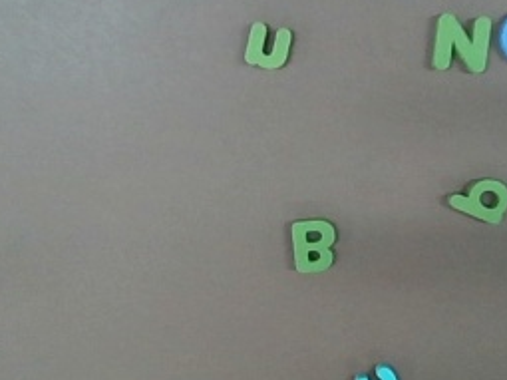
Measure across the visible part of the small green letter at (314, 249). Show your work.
Real span ≈ 3.1 cm
Endpoints: (314, 219), (314, 271)
Apparent span = 271 − 219 = 52 px
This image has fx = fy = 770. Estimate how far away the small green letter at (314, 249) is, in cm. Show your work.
Distance from the camera = focal length × real span / apparent span = 770 × 3.1 / 52 = 45.9 cm
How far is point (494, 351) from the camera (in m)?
0.476
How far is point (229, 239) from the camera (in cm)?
46.8
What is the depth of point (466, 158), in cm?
46.0
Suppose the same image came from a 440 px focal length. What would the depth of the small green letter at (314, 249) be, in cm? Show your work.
Distance from the camera = focal length × real span / apparent span = 440 × 3.1 / 52 = 26.2 cm
